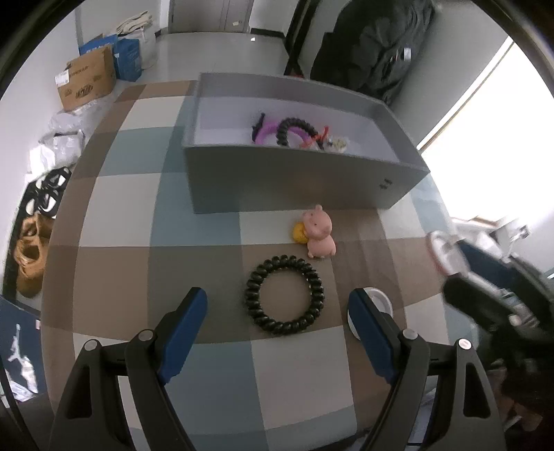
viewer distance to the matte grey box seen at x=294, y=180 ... 12.7 cm.
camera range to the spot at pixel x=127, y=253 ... 11.7 cm.
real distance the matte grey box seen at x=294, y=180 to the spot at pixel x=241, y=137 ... 8.5 cm.
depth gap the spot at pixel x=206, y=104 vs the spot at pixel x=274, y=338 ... 2.9 cm.
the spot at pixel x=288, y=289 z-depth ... 13.5 cm.
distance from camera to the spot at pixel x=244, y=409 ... 9.6 cm.
